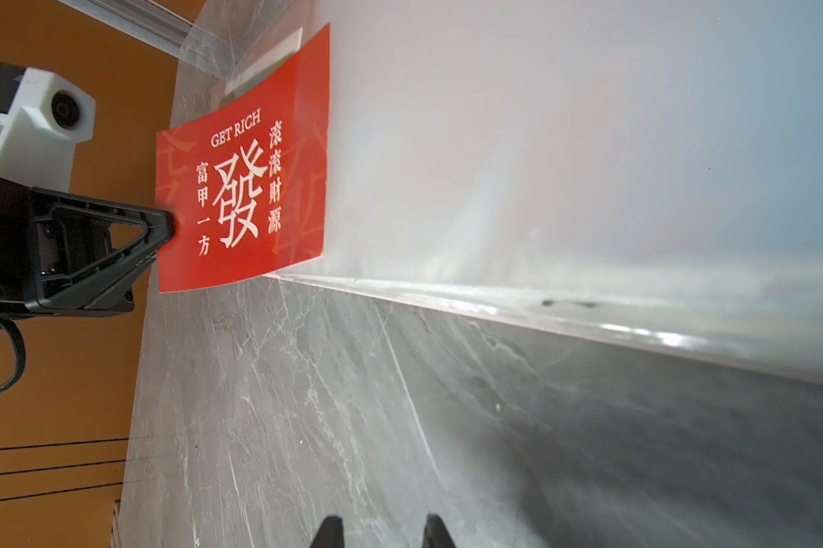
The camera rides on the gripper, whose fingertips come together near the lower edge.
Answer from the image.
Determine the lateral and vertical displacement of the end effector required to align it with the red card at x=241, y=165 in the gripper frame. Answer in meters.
0.077 m left, then 0.064 m up.
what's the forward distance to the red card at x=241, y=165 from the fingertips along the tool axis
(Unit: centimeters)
15.6 cm.
